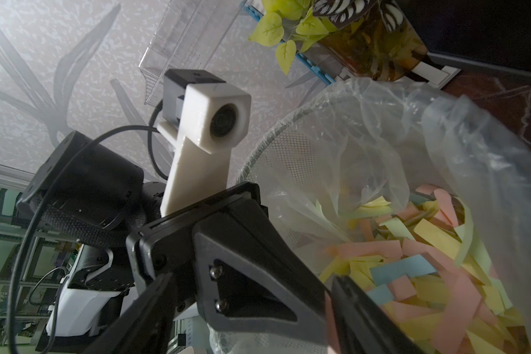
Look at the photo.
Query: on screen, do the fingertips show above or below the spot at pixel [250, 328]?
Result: Above
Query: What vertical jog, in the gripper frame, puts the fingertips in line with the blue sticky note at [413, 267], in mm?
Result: 134 mm down
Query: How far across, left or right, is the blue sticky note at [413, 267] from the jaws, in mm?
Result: 185 mm to the right
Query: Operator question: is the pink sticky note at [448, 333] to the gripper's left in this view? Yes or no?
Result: No
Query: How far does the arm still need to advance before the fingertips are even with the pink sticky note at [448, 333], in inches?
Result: Approx. 2.5 in
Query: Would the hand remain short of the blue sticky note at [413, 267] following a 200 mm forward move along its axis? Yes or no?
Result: No
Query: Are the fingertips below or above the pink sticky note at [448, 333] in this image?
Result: Above
